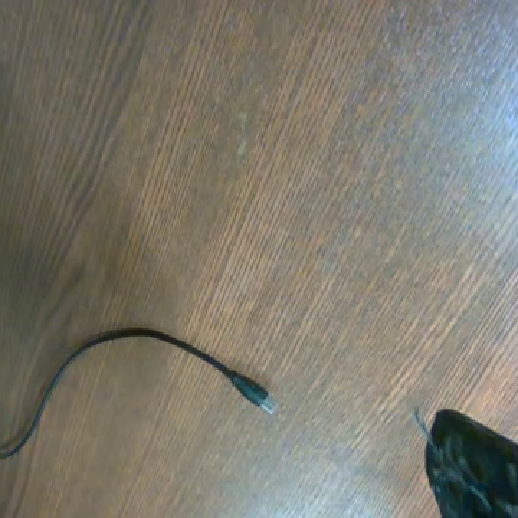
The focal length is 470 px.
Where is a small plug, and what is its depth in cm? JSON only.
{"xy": [252, 390], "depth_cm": 26.8}
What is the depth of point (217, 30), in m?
0.22
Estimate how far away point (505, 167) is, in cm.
20.6
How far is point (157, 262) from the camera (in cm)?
26.1
